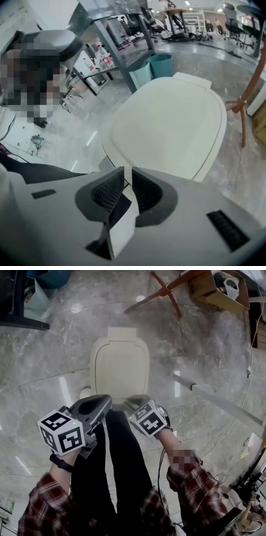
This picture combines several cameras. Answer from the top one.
The camera depth at the spot at (x=136, y=85) is 62.3 centimetres.
The camera depth at the spot at (x=105, y=117) is 88.0 centimetres.
The camera depth at the spot at (x=70, y=146) is 90.8 centimetres.
The camera depth at the spot at (x=116, y=107) is 88.4 centimetres.
The camera depth at the spot at (x=89, y=102) is 125.3 centimetres.
The camera depth at the spot at (x=140, y=71) is 52.3 centimetres.
In the real scene, the spot at (x=140, y=71) and the spot at (x=116, y=107) are separated by 48.5 centimetres, point to point.
The direct distance between the spot at (x=136, y=85) and the spot at (x=78, y=148) works out to 96.2 centimetres.
